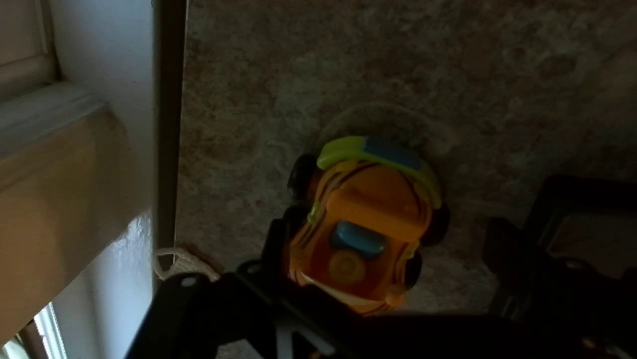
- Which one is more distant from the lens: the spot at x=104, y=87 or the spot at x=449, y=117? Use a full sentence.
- Of the two, the spot at x=104, y=87 and the spot at x=449, y=117, the farther is the spot at x=104, y=87.
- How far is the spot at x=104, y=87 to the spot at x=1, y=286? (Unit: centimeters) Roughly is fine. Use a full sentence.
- Measured point to point, the spot at x=104, y=87 and the spot at x=1, y=286 are 16 cm apart.
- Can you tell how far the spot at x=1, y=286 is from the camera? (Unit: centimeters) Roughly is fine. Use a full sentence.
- From the look of it, the spot at x=1, y=286 is 25 cm from the camera.
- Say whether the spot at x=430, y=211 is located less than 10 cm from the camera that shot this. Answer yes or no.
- no
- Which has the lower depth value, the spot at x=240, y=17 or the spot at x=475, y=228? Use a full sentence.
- When the spot at x=240, y=17 and the spot at x=475, y=228 are compared by distance to the camera, the closer is the spot at x=240, y=17.
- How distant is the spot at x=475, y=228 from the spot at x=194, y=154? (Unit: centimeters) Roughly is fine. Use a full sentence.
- The spot at x=194, y=154 and the spot at x=475, y=228 are 20 cm apart.
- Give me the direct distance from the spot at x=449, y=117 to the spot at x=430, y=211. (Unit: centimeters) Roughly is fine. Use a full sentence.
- A string stretched from the spot at x=449, y=117 to the spot at x=430, y=211 would measure 5 cm.
